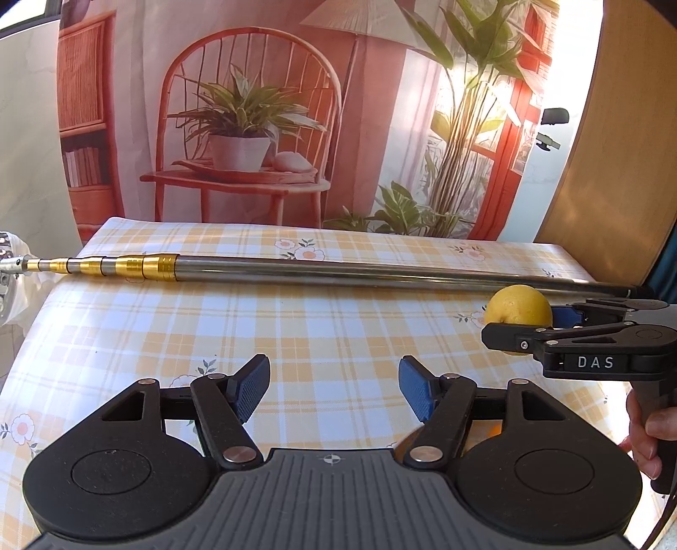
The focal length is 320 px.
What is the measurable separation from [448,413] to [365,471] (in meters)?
0.031

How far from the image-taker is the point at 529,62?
1.668ft

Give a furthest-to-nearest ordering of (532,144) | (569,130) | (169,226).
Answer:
(569,130)
(532,144)
(169,226)

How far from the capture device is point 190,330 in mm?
275

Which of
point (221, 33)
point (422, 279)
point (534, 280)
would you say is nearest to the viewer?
point (422, 279)

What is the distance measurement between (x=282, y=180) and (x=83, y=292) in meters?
0.529

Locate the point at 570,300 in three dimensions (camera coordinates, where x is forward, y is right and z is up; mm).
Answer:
(411, 392, -25)

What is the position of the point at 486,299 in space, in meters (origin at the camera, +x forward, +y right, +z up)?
(0.381, 0.204, -0.019)

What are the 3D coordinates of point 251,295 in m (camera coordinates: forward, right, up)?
(0.325, -0.085, -0.011)

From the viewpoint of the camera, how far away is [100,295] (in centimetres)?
28.5

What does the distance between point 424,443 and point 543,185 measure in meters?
1.306

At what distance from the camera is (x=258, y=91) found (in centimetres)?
57.2

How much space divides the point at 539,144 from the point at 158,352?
1.134 meters

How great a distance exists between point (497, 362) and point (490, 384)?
3.6cm

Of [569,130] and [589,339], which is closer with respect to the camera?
[589,339]

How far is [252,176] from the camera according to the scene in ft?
2.289

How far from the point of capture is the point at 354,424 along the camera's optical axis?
22.8 centimetres

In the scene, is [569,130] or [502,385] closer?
[502,385]

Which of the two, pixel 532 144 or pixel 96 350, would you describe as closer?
pixel 96 350

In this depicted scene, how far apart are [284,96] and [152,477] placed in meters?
0.701

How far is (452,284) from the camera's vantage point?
36.7cm

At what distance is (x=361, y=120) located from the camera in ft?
2.081

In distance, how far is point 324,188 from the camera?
29.03 inches
